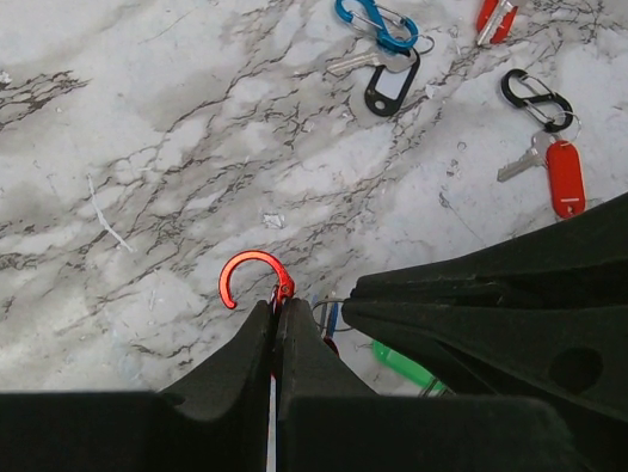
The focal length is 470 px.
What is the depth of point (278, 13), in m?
0.259
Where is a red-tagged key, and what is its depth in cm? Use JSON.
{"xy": [565, 173], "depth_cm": 28.3}
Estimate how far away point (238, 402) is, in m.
0.070
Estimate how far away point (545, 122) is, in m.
0.285
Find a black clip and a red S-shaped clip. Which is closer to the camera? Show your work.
Black clip: pixel (528, 103), depth ≈ 27.9 cm
Red S-shaped clip: pixel (283, 290), depth ≈ 14.7 cm
Compare the depths: 14.7 < 27.9
Closer: red S-shaped clip
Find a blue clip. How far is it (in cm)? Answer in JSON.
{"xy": [374, 10], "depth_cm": 26.6}
